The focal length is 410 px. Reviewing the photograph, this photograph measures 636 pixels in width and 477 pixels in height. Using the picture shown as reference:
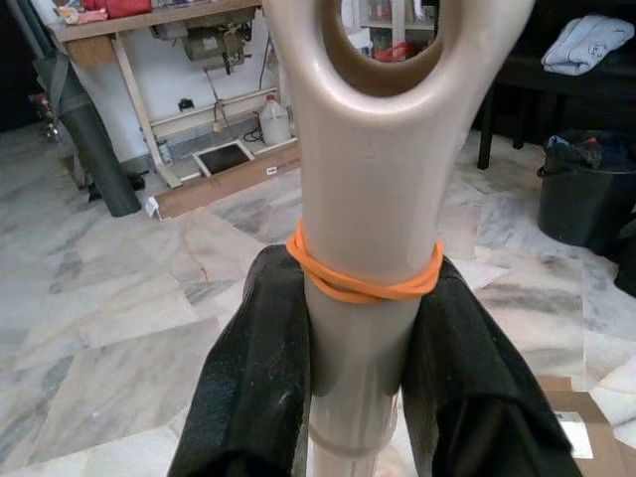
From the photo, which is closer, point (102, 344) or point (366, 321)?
point (366, 321)

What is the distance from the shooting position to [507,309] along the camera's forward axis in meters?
1.04

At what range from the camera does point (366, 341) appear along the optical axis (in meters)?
0.07

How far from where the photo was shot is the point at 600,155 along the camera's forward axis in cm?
108.2

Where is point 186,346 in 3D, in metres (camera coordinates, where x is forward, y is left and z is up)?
(1.067, 0.356, -0.285)

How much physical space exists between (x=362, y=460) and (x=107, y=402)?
1051mm

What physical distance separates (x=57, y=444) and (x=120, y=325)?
13.30 inches

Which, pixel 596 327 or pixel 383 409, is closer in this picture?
pixel 383 409

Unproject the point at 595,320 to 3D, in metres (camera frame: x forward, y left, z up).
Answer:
(0.983, -0.670, -0.200)

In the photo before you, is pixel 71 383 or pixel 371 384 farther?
pixel 71 383

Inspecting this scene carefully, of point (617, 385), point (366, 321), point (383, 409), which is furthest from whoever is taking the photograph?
point (617, 385)

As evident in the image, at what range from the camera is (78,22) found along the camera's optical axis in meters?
1.38

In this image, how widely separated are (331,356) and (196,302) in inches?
47.10

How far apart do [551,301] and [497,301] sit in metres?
0.13

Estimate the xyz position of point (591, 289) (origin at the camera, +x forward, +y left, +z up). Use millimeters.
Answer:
(1061, -713, -135)

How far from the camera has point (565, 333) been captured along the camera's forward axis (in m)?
0.96

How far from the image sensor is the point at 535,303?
104.7cm

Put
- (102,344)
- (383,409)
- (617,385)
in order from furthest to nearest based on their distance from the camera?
(102,344)
(617,385)
(383,409)

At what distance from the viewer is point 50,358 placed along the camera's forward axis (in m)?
1.09

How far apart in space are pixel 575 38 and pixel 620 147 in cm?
35.9

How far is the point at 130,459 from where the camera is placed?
0.84 metres

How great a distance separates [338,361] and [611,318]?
1.16 metres

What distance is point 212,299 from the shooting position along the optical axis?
1198 millimetres
